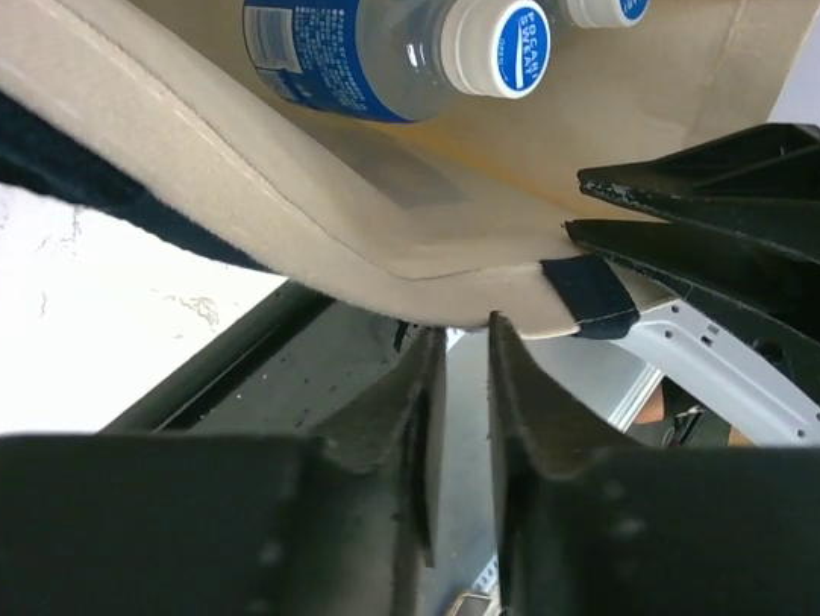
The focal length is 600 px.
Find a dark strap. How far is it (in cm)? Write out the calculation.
Location: (599, 301)
Edge pixels: (573, 259), (617, 339)
Size in pixels = sqrt((617 - 573)**2 + (339 - 259)**2) = 91 px
Actual size ~ 3.1 cm
Depth = focal length * actual size / size in pixels = 600 * 3.1 / 91 = 20.4 cm
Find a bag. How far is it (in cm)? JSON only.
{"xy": [76, 50], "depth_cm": 9.6}
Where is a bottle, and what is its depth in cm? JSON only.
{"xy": [369, 31], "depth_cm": 18.9}
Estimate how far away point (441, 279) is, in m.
0.160
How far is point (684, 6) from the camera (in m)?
0.262
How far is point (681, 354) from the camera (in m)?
0.438
